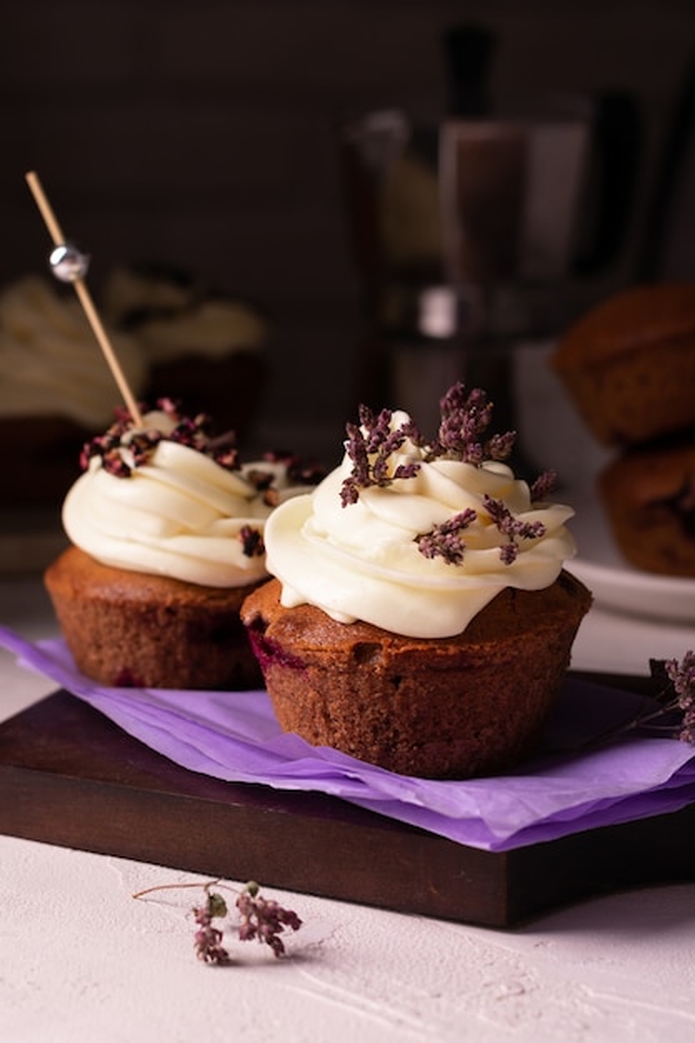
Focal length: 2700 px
| how much farther the wooden skewer @ <84, 300> is than the cupcake base @ <419, 682> | 9.4 cm |
| proximity winner the dried flower sprig on table @ <249, 918> vs point <692, 145> | The dried flower sprig on table @ <249, 918> |
| depth to the white cream frosting @ <392, 557> | 57.5 cm |
| distance camera to the cupcake @ <419, 598> | 57.3 cm |
| 3D distance between the dried flower sprig on table @ <249, 918> and the wooden skewer @ <84, 300> | 18.9 cm |
| point <497, 370> camera distance | 91.1 cm |
| point <672, 467> vs point <269, 793> farther | Point <672, 467> |
| Euclidean distance the cupcake @ <419, 598> to point <497, 370> | 34.7 cm |
